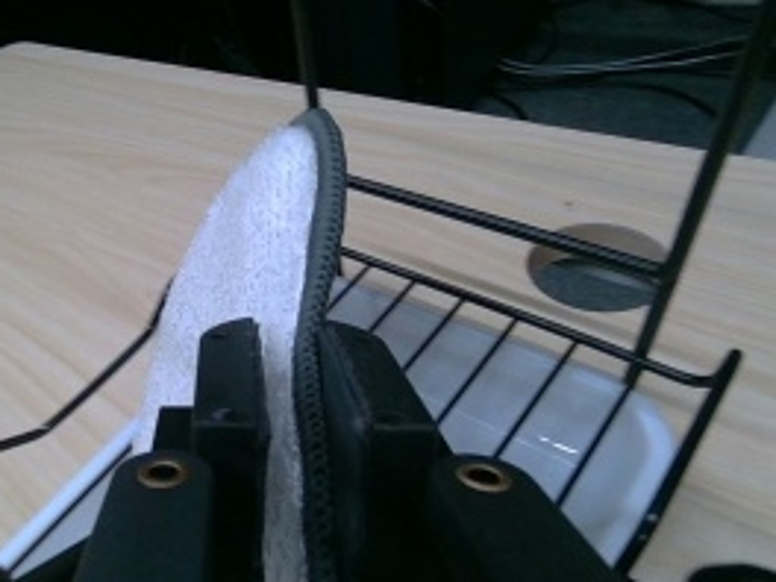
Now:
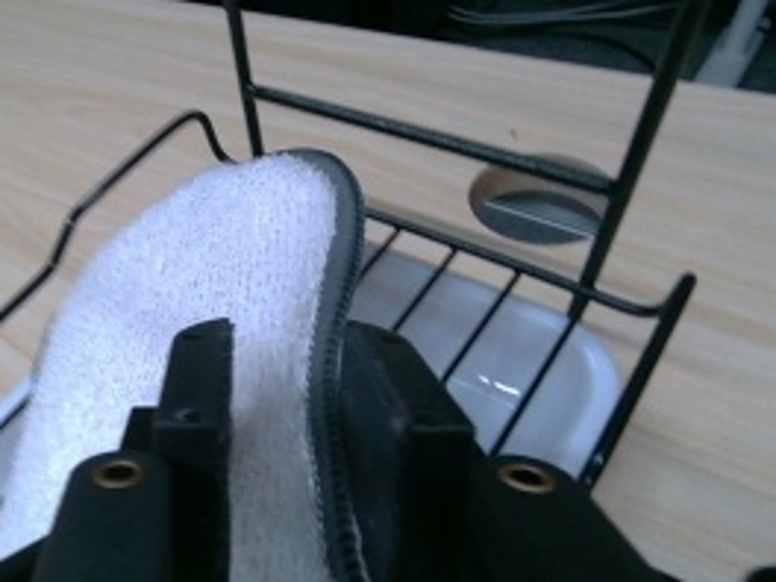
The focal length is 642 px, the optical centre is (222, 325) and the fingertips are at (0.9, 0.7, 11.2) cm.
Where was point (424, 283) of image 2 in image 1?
[488, 349]
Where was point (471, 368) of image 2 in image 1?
[531, 429]
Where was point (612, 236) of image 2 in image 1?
[666, 307]
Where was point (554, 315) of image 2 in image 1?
[610, 382]
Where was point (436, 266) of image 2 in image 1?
[498, 333]
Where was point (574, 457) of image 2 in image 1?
[631, 515]
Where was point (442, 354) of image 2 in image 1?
[505, 415]
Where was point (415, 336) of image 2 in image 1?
[479, 398]
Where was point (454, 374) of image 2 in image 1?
[516, 434]
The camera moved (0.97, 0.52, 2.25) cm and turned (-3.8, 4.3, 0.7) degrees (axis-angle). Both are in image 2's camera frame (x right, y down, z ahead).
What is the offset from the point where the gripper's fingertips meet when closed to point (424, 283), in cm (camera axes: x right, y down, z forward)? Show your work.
Match in image 1: (488, 349)
Lens distortion: small
With the camera's turn undone = (488, 349) rotated by (3.8, -4.3, -0.7) degrees = (433, 303)
Parallax in y = 303 - 283 = 20 px
Pixels from centre = 303 - 325 = -22 px
Depth = (focal length * move down - pixels from centre * move ahead) / parallax = (642 * 0.52 - (-22) * 2.25) / 20 = (333.84 - (-49.5)) / 20 = 383.34 / 20 = 19.2 cm
Right of the camera = (x - centre x) * depth / focal length = (424 - 222) * 19.2 / 642 = 6.0 cm
Down from the camera = (y - centre y) * depth / focal length = (283 - 325) * 19.2 / 642 = -1.3 cm
Offset = (right, down, depth) - fingertips = (6.0, -1.3, 19.2) - (0.9, 0.7, 11.2) = (5.1, -2.0, 8.0) cm
If I closed now, would that point be between the fingertips? no
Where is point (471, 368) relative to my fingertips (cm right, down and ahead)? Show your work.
Match in image 1: (531, 429)
Lens distortion: small
With the camera's turn undone = (531, 429) rotated by (3.8, -4.3, -0.7) degrees = (472, 380)
Parallax in y = 380 - 368 = 12 px
Pixels from centre = 380 - 325 = 55 px
Depth = (focal length * move down - pixels from centre * move ahead) / parallax = (642 * 0.52 - 55 * 2.25) / 12 = (333.84 - 123.75) / 12 = 210.09 / 12 = 17.5 cm
Right of the camera = (x - centre x) * depth / focal length = (471 - 222) * 17.5 / 642 = 6.8 cm
Down from the camera = (y - centre y) * depth / focal length = (368 - 325) * 17.5 / 642 = 1.2 cm
Offset = (right, down, depth) - fingertips = (6.8, 1.2, 17.5) - (0.9, 0.7, 11.2) = (5.9, 0.5, 6.3) cm
If I closed now, would that point be between the fingertips? no
